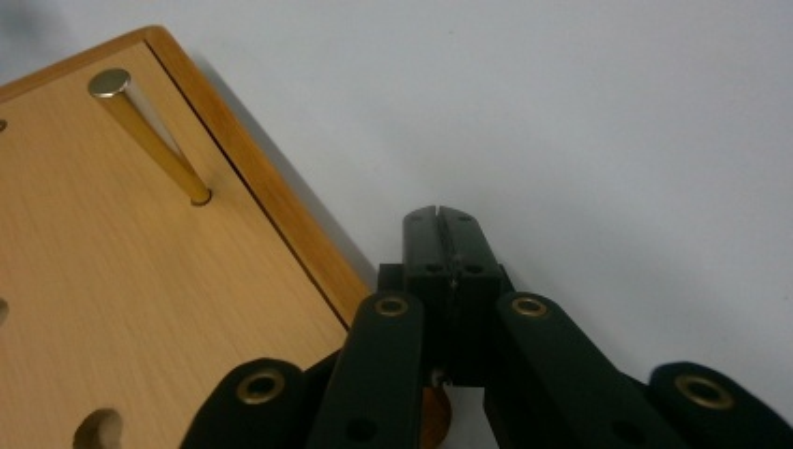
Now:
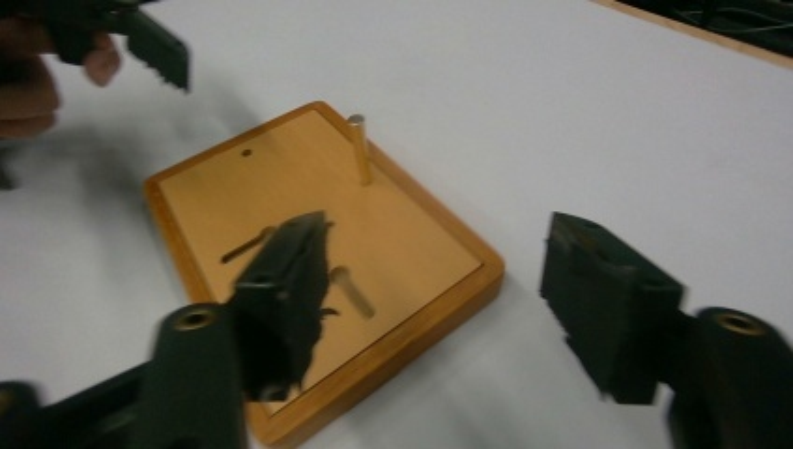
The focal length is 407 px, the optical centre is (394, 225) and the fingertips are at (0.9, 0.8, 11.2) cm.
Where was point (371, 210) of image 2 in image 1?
[198, 261]
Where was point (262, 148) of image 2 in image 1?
[29, 118]
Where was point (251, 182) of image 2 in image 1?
out of view
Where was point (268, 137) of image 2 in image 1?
[46, 95]
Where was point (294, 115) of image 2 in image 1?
[106, 51]
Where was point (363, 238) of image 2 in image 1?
[171, 333]
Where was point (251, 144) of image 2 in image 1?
[10, 110]
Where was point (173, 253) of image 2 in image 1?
out of view
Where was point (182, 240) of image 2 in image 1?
out of view
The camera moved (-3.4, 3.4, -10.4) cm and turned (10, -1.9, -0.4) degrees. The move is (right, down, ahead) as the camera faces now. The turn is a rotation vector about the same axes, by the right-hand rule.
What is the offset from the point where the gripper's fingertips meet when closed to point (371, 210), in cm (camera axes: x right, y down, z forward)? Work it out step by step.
In image 1: (198, 261)
Lens distortion: small
With the camera's turn undone = (198, 261) rotated by (-10, 1.9, 0.4) degrees = (208, 332)
Disparity in x = 208 - 371 = -163 px
Pixels from centre = 208 - 394 = -186 px
Depth = (focal length · move right - pixels from centre · move ahead) / disparity = (407 · (-3.4) - (-186) · (-10.4)) / (-163) = (-1383.8 - 1934.4) / (-163) = -3318.2 / (-163) = 20.4 cm
Right of the camera = (x - centre x) · depth / focal length = (371 - 394) · 20.4 / 407 = -1.2 cm
Down from the camera = (y - centre y) · depth / focal length = (210 - 225) · 20.4 / 407 = -0.8 cm
From the fingertips = (right, down, depth) - fingertips = (-1.2, -0.8, 20.4) - (0.9, 0.8, 11.2) = (-2.1, -1.6, 9.2) cm
Between the fingers? no
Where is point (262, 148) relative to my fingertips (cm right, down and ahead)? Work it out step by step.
In image 1: (29, 118)
Lens distortion: small
With the camera's turn undone = (29, 118) rotated by (-10, 1.9, 0.4) degrees = (63, 191)
Disparity in x = 63 - 262 = -199 px
Pixels from centre = 63 - 394 = -331 px
Depth = (focal length · move right - pixels from centre · move ahead) / disparity = (407 · (-3.4) - (-331) · (-10.4)) / (-199) = (-1383.8 - 3442.4) / (-199) = -4826.2 / (-199) = 24.3 cm
Right of the camera = (x - centre x) · depth / focal length = (262 - 394) · 24.3 / 407 = -7.9 cm
Down from the camera = (y - centre y) · depth / focal length = (148 - 225) · 24.3 / 407 = -4.6 cm
From the fingertips = (right, down, depth) - fingertips = (-7.9, -4.6, 24.3) - (0.9, 0.8, 11.2) = (-8.8, -5.4, 13.1) cm
Between the fingers? no
